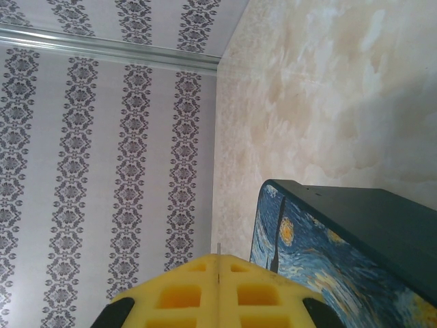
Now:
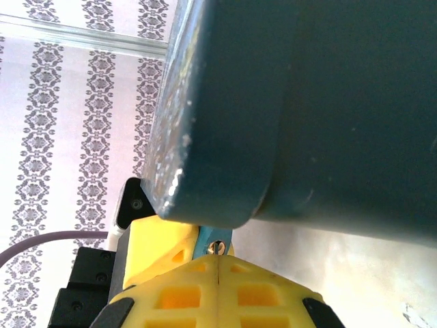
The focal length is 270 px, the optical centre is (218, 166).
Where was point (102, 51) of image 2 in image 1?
[138, 65]
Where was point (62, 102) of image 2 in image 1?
[97, 122]
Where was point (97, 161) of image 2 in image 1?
[132, 187]
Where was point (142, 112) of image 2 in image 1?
[179, 133]
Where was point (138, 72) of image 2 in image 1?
[176, 88]
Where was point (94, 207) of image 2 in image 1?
[129, 235]
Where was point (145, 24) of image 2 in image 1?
[186, 38]
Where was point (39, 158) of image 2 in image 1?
[74, 184]
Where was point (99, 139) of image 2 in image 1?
[134, 163]
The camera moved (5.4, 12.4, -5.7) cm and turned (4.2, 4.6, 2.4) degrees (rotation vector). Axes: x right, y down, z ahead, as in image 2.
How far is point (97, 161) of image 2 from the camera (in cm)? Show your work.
Same point in image 1: (132, 187)
Lens distortion: small
Corrected for the turn = (132, 187) rotated by (-4.2, -4.6, -2.4) degrees = (108, 212)
Disparity in y = 212 - 161 = 51 px
Pixels from centre = 212 - 166 = 46 px
Depth = (focal length * move down - pixels from centre * move ahead) / disparity = (270 * 12.4 - 46 * (-5.7)) / 51 = (3348 - (-262.2)) / 51 = 3610.2 / 51 = 70.8 cm
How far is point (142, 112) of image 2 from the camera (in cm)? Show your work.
Same point in image 1: (179, 133)
Lens distortion: small
Corrected for the turn = (179, 133) rotated by (-4.2, -4.6, -2.4) degrees = (156, 155)
Disparity in y = 155 - 112 = 43 px
Pixels from centre = 155 - 166 = -11 px
Depth = (focal length * move down - pixels from centre * move ahead) / disparity = (270 * 12.4 - (-11) * (-5.7)) / 43 = (3348 - 62.7) / 43 = 3285.3 / 43 = 76.4 cm
